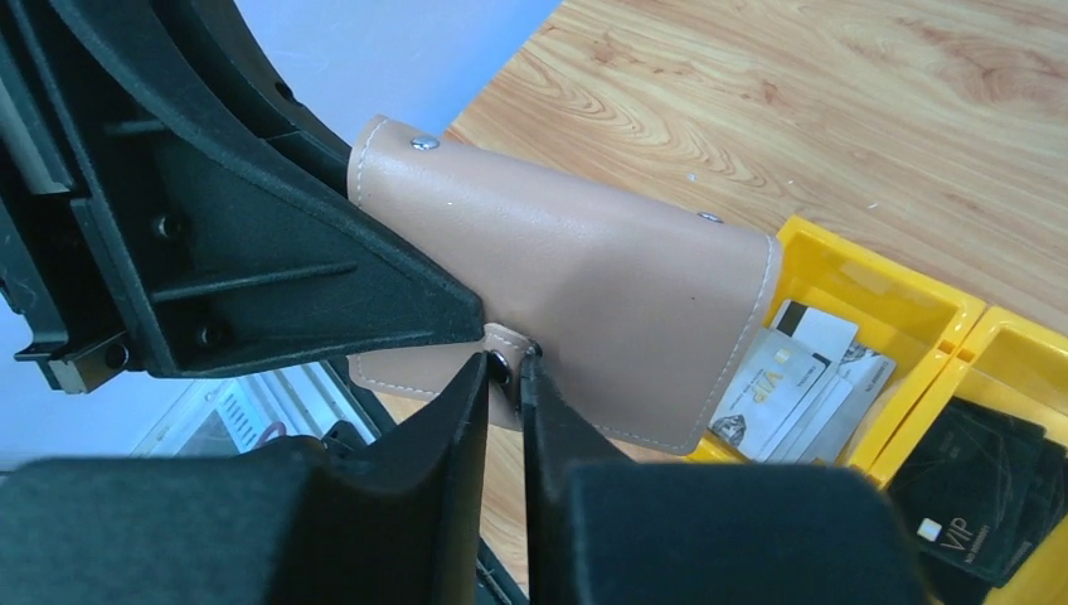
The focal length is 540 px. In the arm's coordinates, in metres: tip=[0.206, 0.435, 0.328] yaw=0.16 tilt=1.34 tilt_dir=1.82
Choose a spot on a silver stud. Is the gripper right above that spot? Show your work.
Silver stud: pixel (425, 141)
Where the gripper would land: (679, 491)
Gap right in the picture ≈ -0.004 m
Gap up in the picture ≈ 0.046 m
Picture right, in the arm's axes = (cos(yaw), sin(yaw)) = (cos(0.16), sin(0.16)) = (0.987, 0.159)
Picture up, in the arm's axes = (-sin(yaw), cos(yaw)) = (-0.159, 0.987)
Move = gap right × picture right + gap up × picture up = -0.004 × (0.987, 0.159) + 0.046 × (-0.159, 0.987) = (-0.011, 0.045) m
New position = tip + move = (0.206, 0.435) + (-0.011, 0.045) = (0.195, 0.480) m
Length of the move = √((-0.011)² + 0.045²) = 0.046 m
Lined up (within 0.02 m)? 0.046 ≥ 0.02, so no
